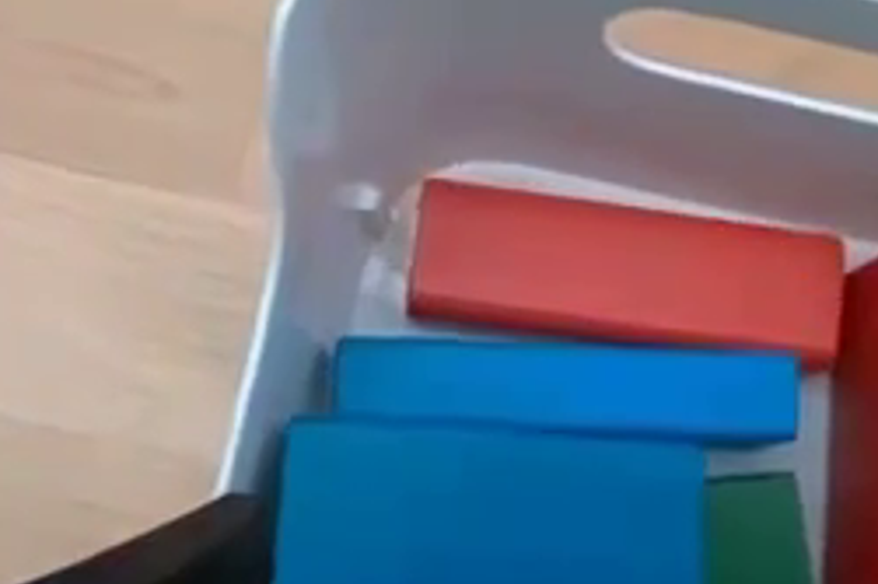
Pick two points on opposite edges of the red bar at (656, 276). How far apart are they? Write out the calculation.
Actual size ≈ 7.4 cm
Opposite edges: (414, 246), (837, 299)
Apparent size = √((837 - 414)² + (299 - 246)²) = 426 px
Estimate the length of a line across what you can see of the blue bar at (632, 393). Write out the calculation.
Actual size ≈ 7.5 cm
Opposite edges: (333, 379), (794, 401)
Apparent size = √((794 - 333)² + (401 - 379)²) = 462 px
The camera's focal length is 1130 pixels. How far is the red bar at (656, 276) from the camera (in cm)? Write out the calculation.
Depth = focal length · actual size / apparent size = 1130 · 7.4 / 426 = 19.6 cm
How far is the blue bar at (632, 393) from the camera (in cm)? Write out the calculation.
Depth = focal length · actual size / apparent size = 1130 · 7.5 / 462 = 18.3 cm
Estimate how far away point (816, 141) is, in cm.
18.0
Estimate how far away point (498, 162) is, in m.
0.206
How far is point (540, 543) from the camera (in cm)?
15.9
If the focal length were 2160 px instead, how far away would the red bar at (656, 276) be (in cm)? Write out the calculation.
Depth = focal length · actual size / apparent size = 2160 · 7.4 / 426 = 37.5 cm
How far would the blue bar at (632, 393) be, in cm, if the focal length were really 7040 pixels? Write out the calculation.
Depth = focal length · actual size / apparent size = 7040 · 7.5 / 462 = 114.3 cm
